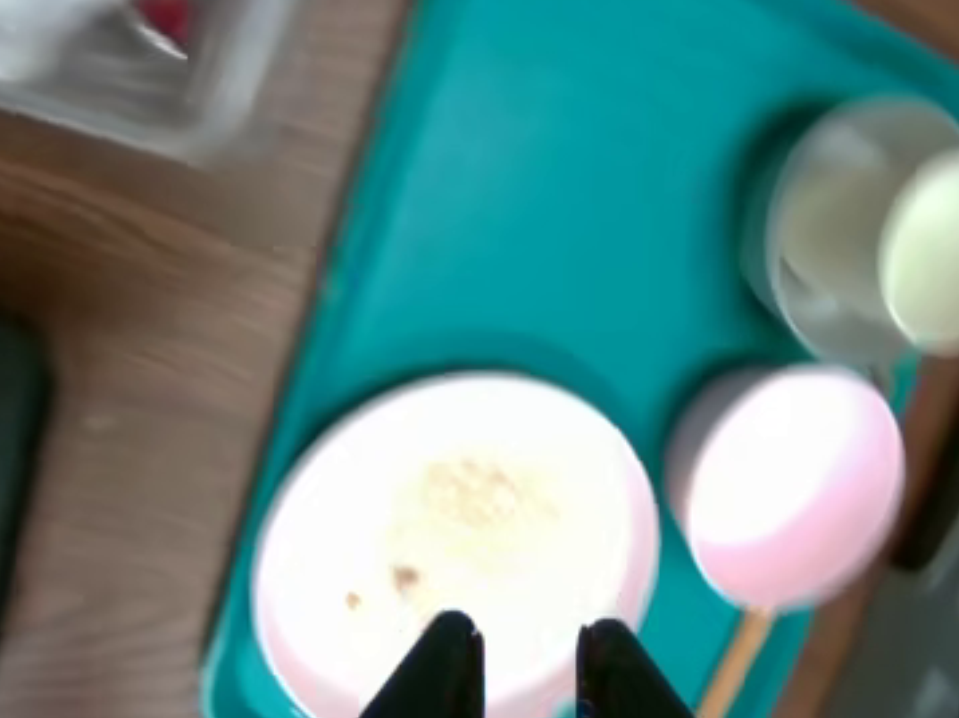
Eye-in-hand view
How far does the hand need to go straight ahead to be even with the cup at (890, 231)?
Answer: Looks like 25.1 cm.
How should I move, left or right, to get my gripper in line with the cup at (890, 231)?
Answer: Right.
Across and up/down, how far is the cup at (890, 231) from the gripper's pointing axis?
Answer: You'd move 13.9 cm right and 3.6 cm down.
